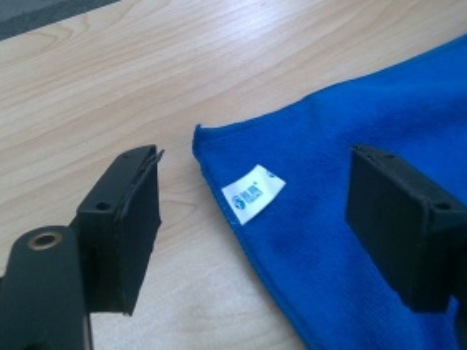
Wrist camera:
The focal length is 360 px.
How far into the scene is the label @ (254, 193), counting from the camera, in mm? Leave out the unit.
190
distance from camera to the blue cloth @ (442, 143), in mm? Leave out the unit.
208
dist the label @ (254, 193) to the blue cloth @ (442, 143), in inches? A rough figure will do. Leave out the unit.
5
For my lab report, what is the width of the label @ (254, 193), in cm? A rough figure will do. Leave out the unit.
2
